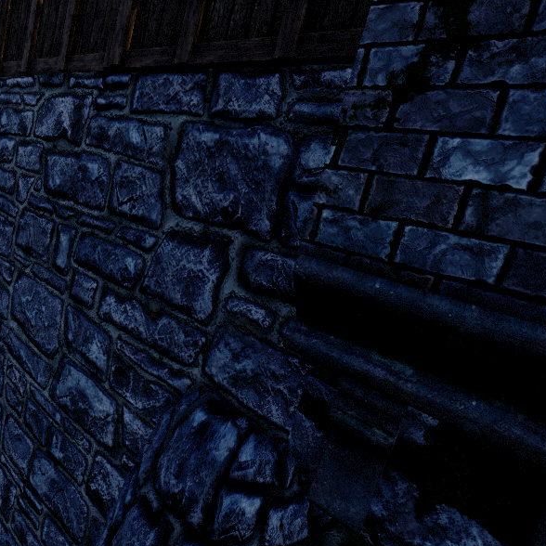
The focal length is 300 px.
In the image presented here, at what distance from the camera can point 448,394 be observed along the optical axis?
4.03 ft

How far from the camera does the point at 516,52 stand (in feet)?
3.75

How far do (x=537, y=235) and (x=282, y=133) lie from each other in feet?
5.40

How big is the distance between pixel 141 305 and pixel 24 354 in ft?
7.78

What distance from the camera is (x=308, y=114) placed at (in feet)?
6.80

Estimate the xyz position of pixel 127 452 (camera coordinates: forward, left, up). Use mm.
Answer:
(2810, 1397, -1731)

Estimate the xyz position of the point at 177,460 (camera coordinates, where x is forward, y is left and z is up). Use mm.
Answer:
(1882, 614, -1208)

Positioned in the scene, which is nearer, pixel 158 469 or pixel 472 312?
pixel 472 312

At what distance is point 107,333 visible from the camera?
304 cm

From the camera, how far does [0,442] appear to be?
13.4ft

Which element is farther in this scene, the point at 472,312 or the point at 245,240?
the point at 245,240

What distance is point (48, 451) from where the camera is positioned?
348 centimetres

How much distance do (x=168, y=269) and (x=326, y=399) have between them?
1.71m

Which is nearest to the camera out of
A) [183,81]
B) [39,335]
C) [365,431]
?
[365,431]

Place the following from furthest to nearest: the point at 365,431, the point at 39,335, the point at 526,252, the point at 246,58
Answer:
the point at 39,335 → the point at 246,58 → the point at 365,431 → the point at 526,252

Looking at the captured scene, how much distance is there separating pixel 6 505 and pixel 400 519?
520cm

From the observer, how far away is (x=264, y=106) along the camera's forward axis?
2.25 m

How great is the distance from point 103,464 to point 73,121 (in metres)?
3.79

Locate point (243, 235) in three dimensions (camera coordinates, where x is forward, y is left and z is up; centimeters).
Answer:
(228, 22, 28)

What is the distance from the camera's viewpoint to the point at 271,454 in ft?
6.53

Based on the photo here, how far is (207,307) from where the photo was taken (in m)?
2.42

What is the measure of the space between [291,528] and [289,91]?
9.44ft

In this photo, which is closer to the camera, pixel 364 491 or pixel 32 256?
pixel 364 491
